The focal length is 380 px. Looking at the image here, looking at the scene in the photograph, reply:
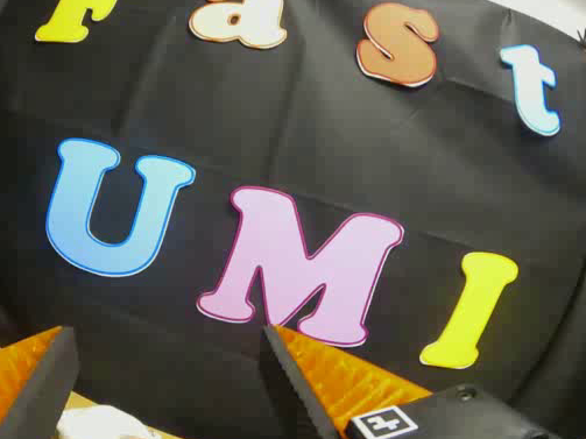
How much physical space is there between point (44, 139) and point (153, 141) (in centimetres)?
30.3

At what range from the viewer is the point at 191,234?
761 millimetres

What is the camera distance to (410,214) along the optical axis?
771mm

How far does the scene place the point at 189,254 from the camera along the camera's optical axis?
2.482 feet

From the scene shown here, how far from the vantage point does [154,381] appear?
734 millimetres

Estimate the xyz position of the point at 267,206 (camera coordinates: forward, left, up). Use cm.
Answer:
(76.6, 5.0, 2.9)

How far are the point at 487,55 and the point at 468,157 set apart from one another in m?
0.320

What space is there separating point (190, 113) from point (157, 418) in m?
0.800

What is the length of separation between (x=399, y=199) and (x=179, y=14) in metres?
0.732

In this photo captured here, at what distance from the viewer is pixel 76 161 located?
771mm

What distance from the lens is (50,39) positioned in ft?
2.648

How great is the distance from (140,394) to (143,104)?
768 millimetres

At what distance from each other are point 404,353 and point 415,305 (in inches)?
4.63

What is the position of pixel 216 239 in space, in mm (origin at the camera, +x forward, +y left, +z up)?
(759, 153, -47)

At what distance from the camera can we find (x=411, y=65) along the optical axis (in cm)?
79.4

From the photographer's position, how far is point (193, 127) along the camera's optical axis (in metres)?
0.781

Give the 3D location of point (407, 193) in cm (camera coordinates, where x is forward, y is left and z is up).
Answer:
(77.5, -24.1, 5.4)

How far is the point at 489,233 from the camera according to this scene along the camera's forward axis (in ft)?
2.526
